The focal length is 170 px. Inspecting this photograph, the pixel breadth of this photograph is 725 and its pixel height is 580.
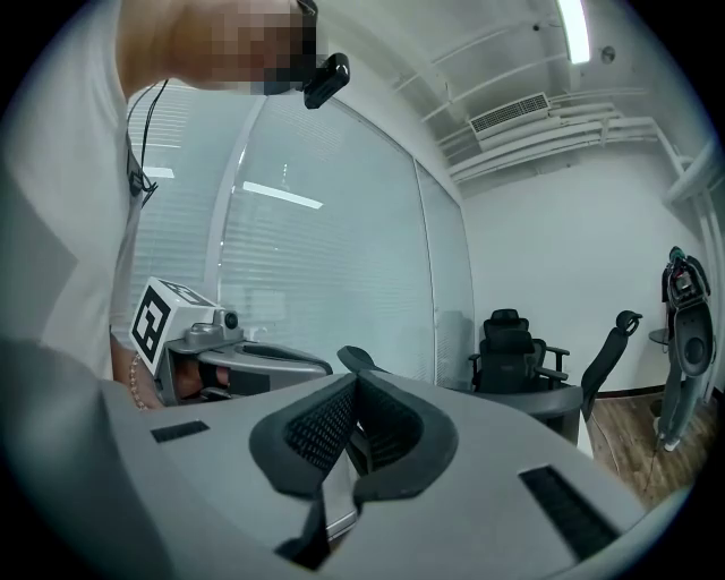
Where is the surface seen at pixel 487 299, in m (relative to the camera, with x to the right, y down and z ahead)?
(1.415, 0.145, 1.691)

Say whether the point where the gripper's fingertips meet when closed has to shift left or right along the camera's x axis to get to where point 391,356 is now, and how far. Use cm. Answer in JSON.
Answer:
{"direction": "right", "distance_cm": 14.0}

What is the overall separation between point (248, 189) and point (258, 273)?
10.75 inches

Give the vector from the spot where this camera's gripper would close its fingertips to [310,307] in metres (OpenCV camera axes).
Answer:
(-0.162, 0.014, 0.433)

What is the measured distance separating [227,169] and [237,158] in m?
0.06

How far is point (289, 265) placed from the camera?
1.664 feet

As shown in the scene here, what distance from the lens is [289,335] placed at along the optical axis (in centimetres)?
47.8

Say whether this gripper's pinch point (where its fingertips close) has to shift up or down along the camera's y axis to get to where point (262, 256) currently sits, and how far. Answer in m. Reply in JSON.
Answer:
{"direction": "up", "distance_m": 0.142}

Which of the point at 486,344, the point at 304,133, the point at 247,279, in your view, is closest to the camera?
the point at 247,279

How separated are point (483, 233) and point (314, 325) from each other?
2143 millimetres

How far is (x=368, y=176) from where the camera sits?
2.731 ft

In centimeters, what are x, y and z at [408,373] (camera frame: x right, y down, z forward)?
(24.0, 45.8, 83.5)

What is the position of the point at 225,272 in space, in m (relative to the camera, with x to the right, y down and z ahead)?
(-0.363, -0.038, 0.382)

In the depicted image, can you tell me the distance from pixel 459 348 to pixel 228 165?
1837 millimetres

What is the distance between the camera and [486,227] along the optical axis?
1.73 m

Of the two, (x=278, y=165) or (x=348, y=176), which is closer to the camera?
(x=278, y=165)

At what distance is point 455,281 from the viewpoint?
4.738 ft

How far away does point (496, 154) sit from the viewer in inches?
51.23

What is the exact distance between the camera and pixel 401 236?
94.8 cm

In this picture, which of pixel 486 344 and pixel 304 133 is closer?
pixel 304 133

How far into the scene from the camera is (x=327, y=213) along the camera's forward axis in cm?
63.0

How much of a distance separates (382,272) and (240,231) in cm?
58.7

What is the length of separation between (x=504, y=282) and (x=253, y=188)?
7.354ft

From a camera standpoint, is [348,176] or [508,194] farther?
[508,194]

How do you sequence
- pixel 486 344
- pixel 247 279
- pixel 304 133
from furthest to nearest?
pixel 486 344 → pixel 304 133 → pixel 247 279

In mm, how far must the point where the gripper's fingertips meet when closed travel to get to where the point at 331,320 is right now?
492

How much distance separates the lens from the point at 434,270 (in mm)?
1167
